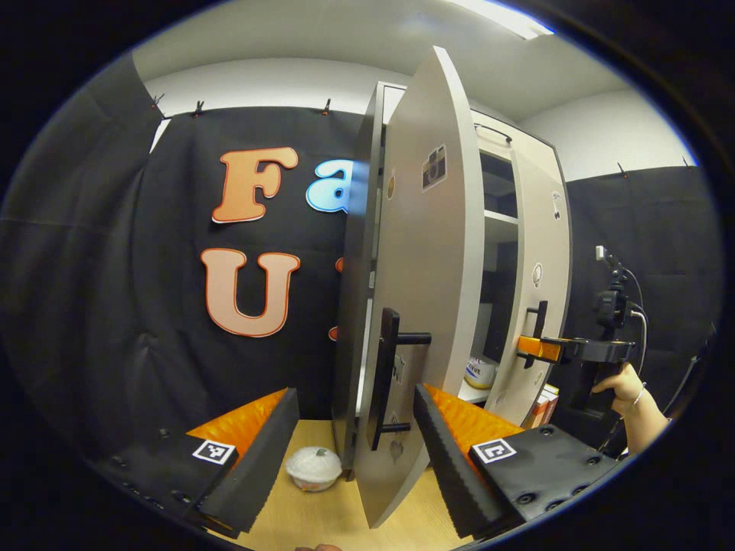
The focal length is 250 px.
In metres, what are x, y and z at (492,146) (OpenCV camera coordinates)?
(0.285, -0.327, 0.424)

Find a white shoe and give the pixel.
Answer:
[480,373]

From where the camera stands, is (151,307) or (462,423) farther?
(151,307)

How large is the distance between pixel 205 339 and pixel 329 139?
0.939m

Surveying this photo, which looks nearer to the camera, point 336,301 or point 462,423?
point 462,423

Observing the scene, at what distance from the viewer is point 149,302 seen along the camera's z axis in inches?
22.39

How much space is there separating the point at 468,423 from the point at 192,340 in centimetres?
88.6

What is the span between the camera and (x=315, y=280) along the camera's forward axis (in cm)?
75.9

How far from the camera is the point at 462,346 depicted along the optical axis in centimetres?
14.3

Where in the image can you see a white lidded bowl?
(316,467)

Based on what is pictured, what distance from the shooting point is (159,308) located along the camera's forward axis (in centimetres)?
59.6

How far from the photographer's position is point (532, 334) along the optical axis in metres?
0.384

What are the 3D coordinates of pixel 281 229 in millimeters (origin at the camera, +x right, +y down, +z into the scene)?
(-276, -168, 741)

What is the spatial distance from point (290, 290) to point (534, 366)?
2.350 feet

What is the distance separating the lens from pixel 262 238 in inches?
28.71

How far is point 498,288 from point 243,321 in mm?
853

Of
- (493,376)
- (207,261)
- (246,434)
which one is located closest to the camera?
(246,434)

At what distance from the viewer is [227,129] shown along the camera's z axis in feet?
2.277

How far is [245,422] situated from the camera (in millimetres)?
90
